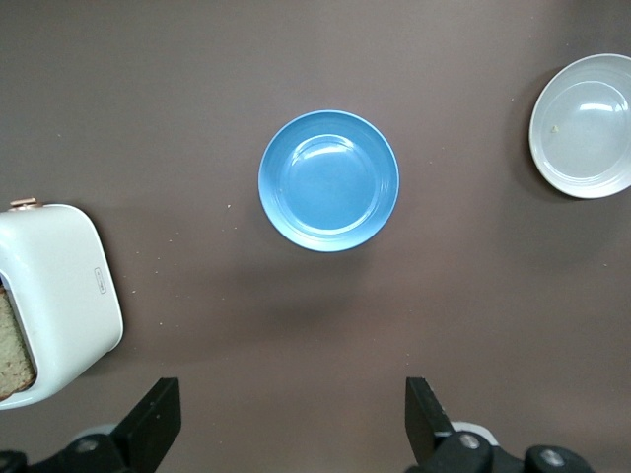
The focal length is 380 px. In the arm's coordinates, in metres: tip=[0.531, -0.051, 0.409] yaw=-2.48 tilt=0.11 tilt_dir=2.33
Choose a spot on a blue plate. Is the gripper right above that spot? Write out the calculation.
Blue plate: at (329, 171)
Spot straight below the gripper: (308, 227)
Offset right in the image ≈ 0.033 m
Offset up in the image ≈ 0.080 m
Image right, in the arm's axes = (cos(yaw), sin(yaw)) = (cos(-2.48), sin(-2.48)) = (-0.789, -0.614)
Image up, in the arm's axes = (-sin(yaw), cos(yaw)) = (0.614, -0.789)
Move = offset right × image right + offset up × image up = 0.033 × (-0.789, -0.614) + 0.080 × (0.614, -0.789) = (0.023, -0.083) m
New position = tip + move = (0.531, -0.051) + (0.023, -0.083) = (0.554, -0.134) m
Distance to move = √(0.023² + (-0.083)²) = 0.086 m
Lined up (within 0.02 m)? 0.086 ≥ 0.02, so no
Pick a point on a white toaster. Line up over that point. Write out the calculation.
White toaster: at (55, 276)
Spot straight below the gripper: (308, 227)
Offset right in the image ≈ -0.301 m
Offset up in the image ≈ -0.032 m
Image right, in the arm's axes = (cos(yaw), sin(yaw)) = (cos(-2.48), sin(-2.48)) = (-0.789, -0.614)
Image up, in the arm's axes = (-sin(yaw), cos(yaw)) = (0.614, -0.789)
Move = offset right × image right + offset up × image up = -0.301 × (-0.789, -0.614) + (-0.032) × (0.614, -0.789) = (0.218, 0.210) m
New position = tip + move = (0.531, -0.051) + (0.218, 0.210) = (0.749, 0.159) m
Distance to move = √(0.218² + 0.210²) = 0.303 m
Lined up already (within 0.02 m)? 0.303 ≥ 0.02, so no
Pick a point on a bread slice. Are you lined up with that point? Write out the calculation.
Bread slice: at (16, 365)
Spot straight below the gripper: (308, 227)
Offset right in the image ≈ -0.319 m
Offset up in the image ≈ -0.114 m
Image right, in the arm's axes = (cos(yaw), sin(yaw)) = (cos(-2.48), sin(-2.48)) = (-0.789, -0.614)
Image up, in the arm's axes = (-sin(yaw), cos(yaw)) = (0.614, -0.789)
Move = offset right × image right + offset up × image up = -0.319 × (-0.789, -0.614) + (-0.114) × (0.614, -0.789) = (0.182, 0.286) m
New position = tip + move = (0.531, -0.051) + (0.182, 0.286) = (0.713, 0.235) m
Distance to move = √(0.182² + 0.286²) = 0.339 m
Lined up (within 0.02 m)? 0.339 ≥ 0.02, so no
